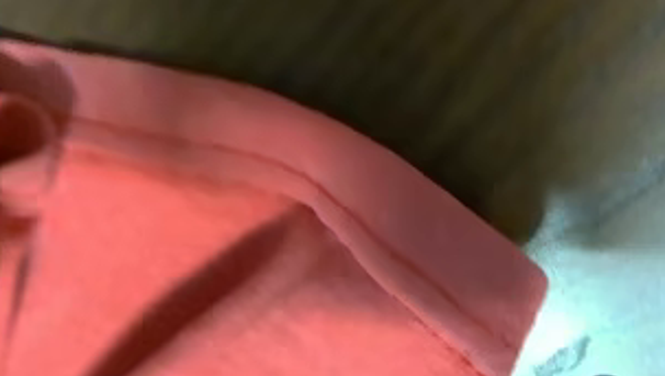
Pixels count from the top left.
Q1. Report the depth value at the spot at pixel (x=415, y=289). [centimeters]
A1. Roughly 11.7cm from the viewpoint.

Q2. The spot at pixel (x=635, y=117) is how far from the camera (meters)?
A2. About 0.110m.

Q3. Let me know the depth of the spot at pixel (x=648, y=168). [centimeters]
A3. 11.2cm.

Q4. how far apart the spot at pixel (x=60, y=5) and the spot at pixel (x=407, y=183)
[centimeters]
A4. The distance is about 7.2cm.

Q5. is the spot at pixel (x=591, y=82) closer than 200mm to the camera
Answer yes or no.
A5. Yes.

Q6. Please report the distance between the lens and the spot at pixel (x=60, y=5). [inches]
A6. About 5.2in from the camera.

